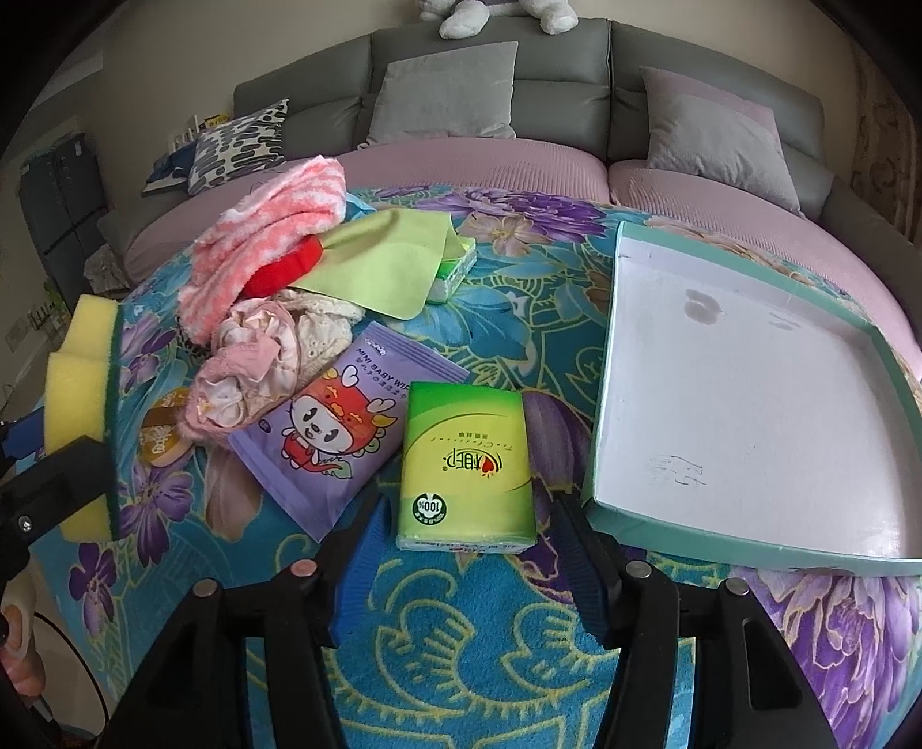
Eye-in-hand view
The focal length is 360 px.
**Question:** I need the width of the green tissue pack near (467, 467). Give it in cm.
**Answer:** about 4.5 centimeters

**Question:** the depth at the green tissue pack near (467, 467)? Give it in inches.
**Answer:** about 4.8 inches

